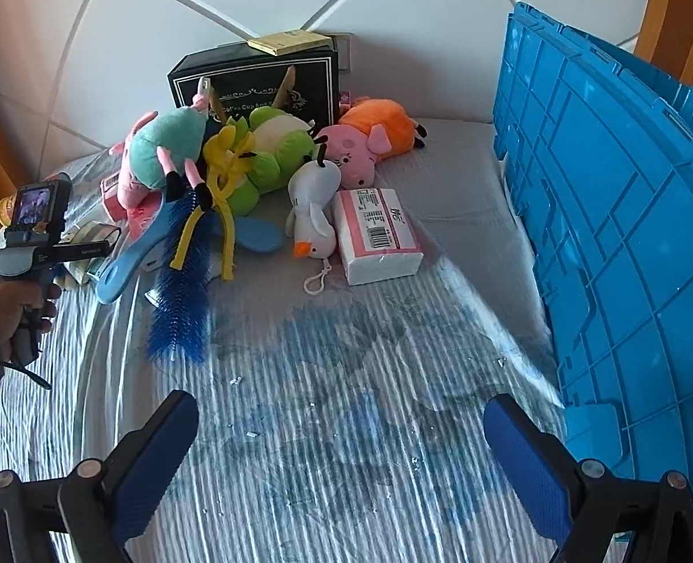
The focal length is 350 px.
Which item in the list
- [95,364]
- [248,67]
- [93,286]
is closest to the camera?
[95,364]

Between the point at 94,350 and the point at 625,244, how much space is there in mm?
563

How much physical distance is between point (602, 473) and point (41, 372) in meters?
0.578

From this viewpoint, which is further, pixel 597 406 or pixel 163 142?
pixel 163 142

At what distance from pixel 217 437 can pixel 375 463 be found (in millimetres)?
163

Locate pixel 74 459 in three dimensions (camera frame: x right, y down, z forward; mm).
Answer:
(-324, 210, 283)

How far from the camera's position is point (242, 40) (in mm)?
522

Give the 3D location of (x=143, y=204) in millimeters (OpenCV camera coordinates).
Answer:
(-296, -115, 443)

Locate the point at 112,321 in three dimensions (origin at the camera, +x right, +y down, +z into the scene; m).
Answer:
(-0.313, 0.050, 0.393)

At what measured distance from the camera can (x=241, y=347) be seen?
0.380 meters

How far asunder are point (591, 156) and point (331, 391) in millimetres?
334

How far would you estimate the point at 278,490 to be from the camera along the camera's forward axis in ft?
0.958

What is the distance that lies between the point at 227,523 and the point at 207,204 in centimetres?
34.0

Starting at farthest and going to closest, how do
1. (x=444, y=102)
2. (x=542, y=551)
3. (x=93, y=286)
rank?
(x=444, y=102) > (x=93, y=286) > (x=542, y=551)

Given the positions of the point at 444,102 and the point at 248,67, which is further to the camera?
the point at 444,102

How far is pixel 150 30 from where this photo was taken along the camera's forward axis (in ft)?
1.522

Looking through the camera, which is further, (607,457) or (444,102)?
(444,102)

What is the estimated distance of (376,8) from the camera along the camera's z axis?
48.6 centimetres

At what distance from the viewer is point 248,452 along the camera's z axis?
12.32 inches

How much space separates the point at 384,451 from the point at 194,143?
0.398 m

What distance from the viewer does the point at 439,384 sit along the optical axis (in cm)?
35.5

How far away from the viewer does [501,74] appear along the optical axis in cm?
41.5

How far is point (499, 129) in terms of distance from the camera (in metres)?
0.448
